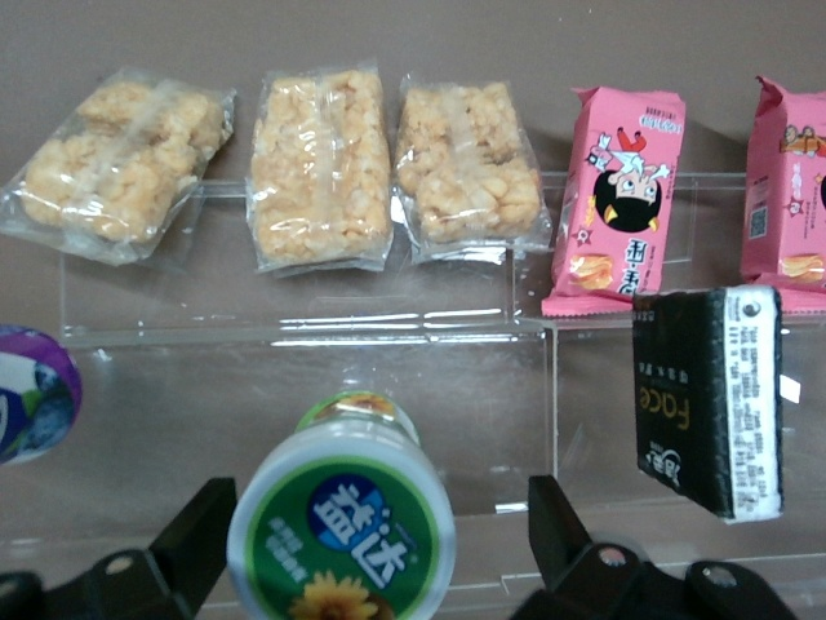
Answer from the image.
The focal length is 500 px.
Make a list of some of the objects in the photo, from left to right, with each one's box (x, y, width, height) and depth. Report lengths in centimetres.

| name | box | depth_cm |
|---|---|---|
| purple container | [0, 324, 81, 140] | 16.6 |
| clear acrylic display stand | [0, 174, 826, 446] | 27.9 |
| wrapped rice cracker | [0, 68, 235, 197] | 22.4 |
| wrapped rice cracker | [247, 67, 147, 208] | 24.5 |
| wrapped rice cracker | [395, 80, 156, 182] | 24.3 |
| pink snack package | [542, 87, 143, 229] | 23.2 |
| black tissue pack | [632, 285, 151, 238] | 15.7 |
| pink snack package | [741, 76, 85, 237] | 24.0 |

